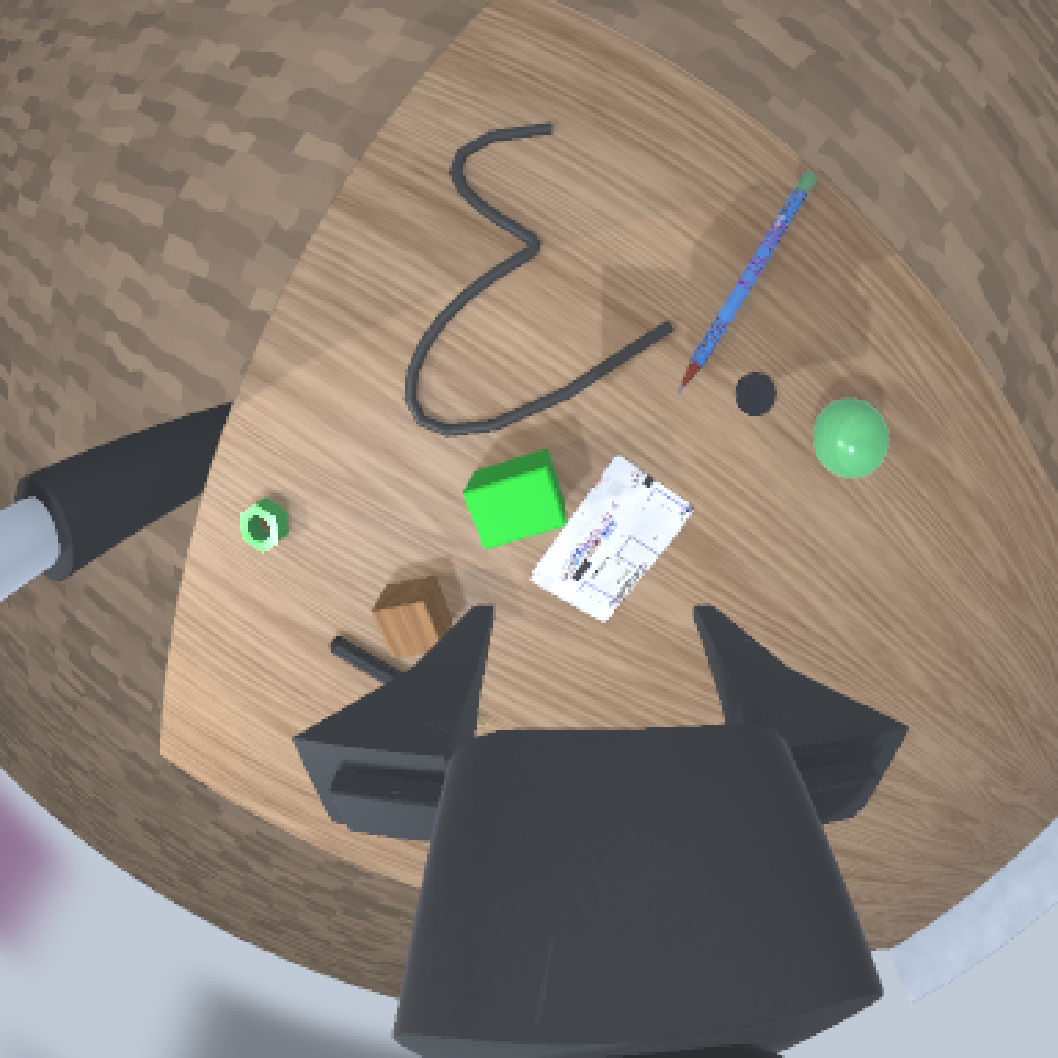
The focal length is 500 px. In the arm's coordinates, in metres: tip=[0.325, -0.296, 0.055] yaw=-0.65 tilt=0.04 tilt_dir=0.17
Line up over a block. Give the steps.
Block: at (516, 500)
Going straight down, the gripper lands at: (576, 490)
Offset right in the picture ≈ -0.029 m
Offset up in the picture ≈ 0.008 m
Picture right, in the arm's axes = (cos(yaw), sin(yaw)) = (cos(-0.65), sin(-0.65)) = (0.796, -0.605)
Picture up, in the arm's axes = (-sin(yaw), cos(yaw)) = (0.605, 0.796)
Move = offset right × picture right + offset up × picture up = -0.029 × (0.796, -0.605) + 0.008 × (0.605, 0.796) = (-0.018, 0.024) m
Goal = tip + move = (0.325, -0.296) + (-0.018, 0.024) = (0.307, -0.272) m
Length of the move = √((-0.018)² + 0.024²) = 0.030 m
Lined up before moving (within 0.02 m)? 0.030 ≥ 0.02, so no
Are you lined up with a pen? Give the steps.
Pen: at (750, 276)
Going straight down, the gripper lands at: (576, 490)
Offset right in the picture ≈ 0.086 m
Offset up in the picture ≈ 0.115 m
Picture right, in the arm's axes = (cos(yaw), sin(yaw)) = (cos(-0.65), sin(-0.65)) = (0.796, -0.605)
Picture up, in the arm's axes = (-sin(yaw), cos(yaw)) = (0.605, 0.796)
Move = offset right × picture right + offset up × picture up = 0.086 × (0.796, -0.605) + 0.115 × (0.605, 0.796) = (0.138, 0.040) m
Goal = tip + move = (0.325, -0.296) + (0.138, 0.040) = (0.463, -0.256) m
Length of the move = √(0.138² + 0.040²) = 0.144 m
Lined up (within 0.02 m)? 0.144 ≥ 0.02, so no
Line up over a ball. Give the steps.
Ball: at (849, 439)
Going straight down, the gripper lands at: (576, 490)
Offset right in the picture ≈ 0.133 m
Offset up in the picture ≈ 0.040 m
Picture right, in the arm's axes = (cos(yaw), sin(yaw)) = (cos(-0.65), sin(-0.65)) = (0.796, -0.605)
Picture up, in the arm's axes = (-sin(yaw), cos(yaw)) = (0.605, 0.796)
Move = offset right × picture right + offset up × picture up = 0.133 × (0.796, -0.605) + 0.040 × (0.605, 0.796) = (0.130, -0.049) m
Goal = tip + move = (0.325, -0.296) + (0.130, -0.049) = (0.455, -0.345) m
Length of the move = √(0.130² + (-0.049)²) = 0.139 m
Lined up before moving (within 0.02 m)? 0.139 ≥ 0.02, so no
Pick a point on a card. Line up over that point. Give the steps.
Card: at (613, 541)
Going straight down, the gripper lands at: (576, 490)
Offset right in the picture ≈ 0.020 m
Offset up in the picture ≈ -0.028 m
Picture right, in the arm's axes = (cos(yaw), sin(yaw)) = (cos(-0.65), sin(-0.65)) = (0.796, -0.605)
Picture up, in the arm's axes = (-sin(yaw), cos(yaw)) = (0.605, 0.796)
Move = offset right × picture right + offset up × picture up = 0.020 × (0.796, -0.605) + (-0.028) × (0.605, 0.796) = (-0.001, -0.034) m
Goal = tip + move = (0.325, -0.296) + (-0.001, -0.034) = (0.324, -0.330) m
Length of the move = √((-0.001)² + (-0.034)²) = 0.034 m
Lined up before moving (within 0.02 m)? 0.034 ≥ 0.02, so no
